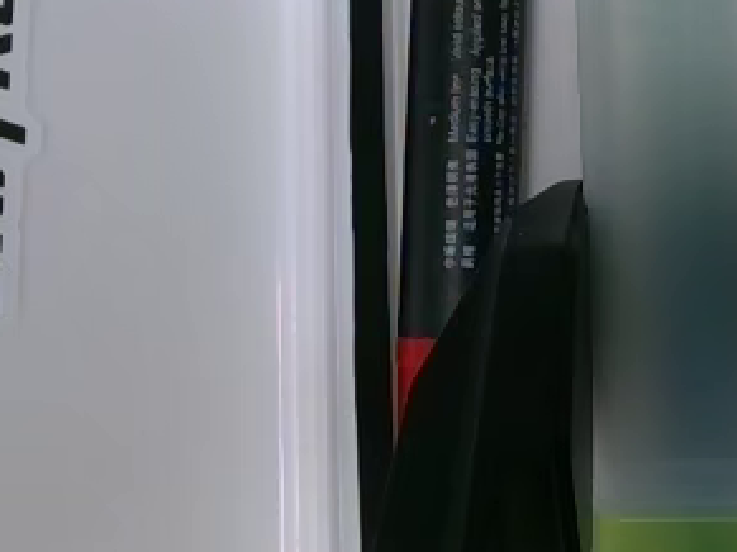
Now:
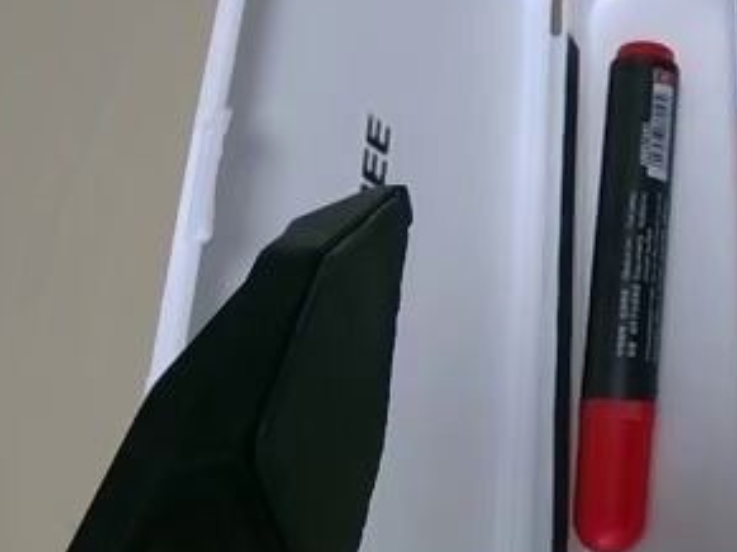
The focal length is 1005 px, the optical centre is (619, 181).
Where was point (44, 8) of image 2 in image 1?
out of view
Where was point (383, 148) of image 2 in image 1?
out of view
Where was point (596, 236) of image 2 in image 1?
[409, 71]
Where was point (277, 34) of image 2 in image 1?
out of view
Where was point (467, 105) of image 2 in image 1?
out of view
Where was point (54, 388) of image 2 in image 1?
out of view
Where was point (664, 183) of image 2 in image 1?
out of view
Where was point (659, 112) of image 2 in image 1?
out of view
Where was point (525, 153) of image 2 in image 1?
out of view
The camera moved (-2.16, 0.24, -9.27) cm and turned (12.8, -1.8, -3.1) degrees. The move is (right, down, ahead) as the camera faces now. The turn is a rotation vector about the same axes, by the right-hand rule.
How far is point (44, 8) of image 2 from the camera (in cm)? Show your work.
Same point in image 1: out of view, so can't triangulate
Depth: about 35.8 cm
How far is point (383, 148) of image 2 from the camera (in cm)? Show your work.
Same point in image 1: out of view, so can't triangulate
Depth: about 22.7 cm
